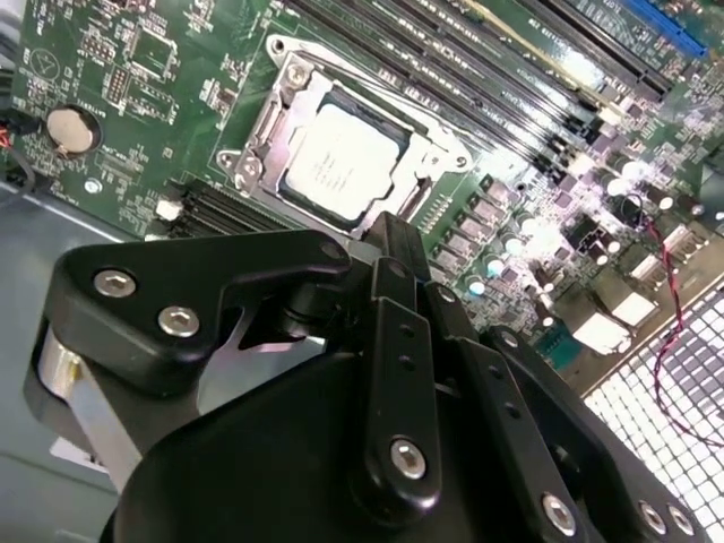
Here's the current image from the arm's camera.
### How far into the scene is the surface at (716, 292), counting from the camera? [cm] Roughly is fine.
Its depth is about 19 centimetres.

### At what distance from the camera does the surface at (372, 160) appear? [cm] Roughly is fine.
Close to 20 centimetres.

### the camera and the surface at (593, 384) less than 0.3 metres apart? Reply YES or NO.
YES

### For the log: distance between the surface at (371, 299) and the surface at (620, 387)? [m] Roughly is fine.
That's roughly 0.17 metres.

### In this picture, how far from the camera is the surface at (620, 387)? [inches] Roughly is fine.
Depth: 8 inches.

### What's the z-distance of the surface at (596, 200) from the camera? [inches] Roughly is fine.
It's about 8 inches away.

